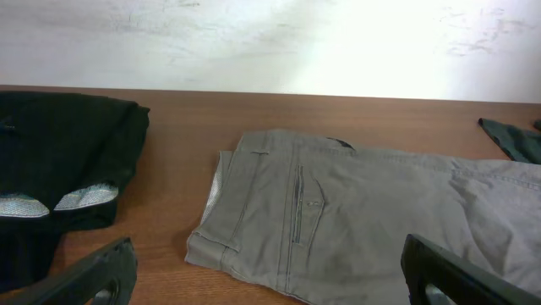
- L/R of the black garment at <72, 135> w.r.t. gripper: left
- the grey shorts at <319, 200> depth from viewpoint: 12.4 inches
- end effector to the black garment at <72, 135> axial: 8.7 inches
